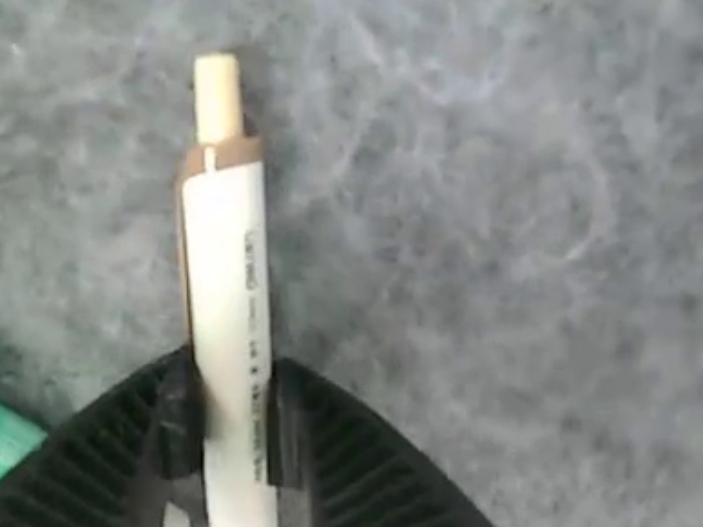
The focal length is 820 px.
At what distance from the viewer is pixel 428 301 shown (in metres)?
0.137

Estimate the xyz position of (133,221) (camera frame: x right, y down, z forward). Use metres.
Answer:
(-0.034, -0.007, 0.126)

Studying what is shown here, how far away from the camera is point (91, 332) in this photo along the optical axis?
0.131 meters

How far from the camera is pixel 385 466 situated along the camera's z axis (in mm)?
107

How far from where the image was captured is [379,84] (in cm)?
12.4

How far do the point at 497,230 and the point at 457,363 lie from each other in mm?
24

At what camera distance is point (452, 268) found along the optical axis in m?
0.135

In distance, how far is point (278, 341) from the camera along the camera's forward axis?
0.446 ft

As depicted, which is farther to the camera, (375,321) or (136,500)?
(375,321)

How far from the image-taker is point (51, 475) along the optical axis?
0.099 meters

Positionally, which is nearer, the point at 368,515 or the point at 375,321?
the point at 368,515

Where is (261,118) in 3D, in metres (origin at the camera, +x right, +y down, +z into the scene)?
(-0.014, -0.022, 0.124)

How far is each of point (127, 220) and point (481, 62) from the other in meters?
0.059

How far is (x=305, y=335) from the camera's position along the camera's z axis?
0.447 ft

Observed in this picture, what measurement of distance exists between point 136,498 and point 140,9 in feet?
0.223
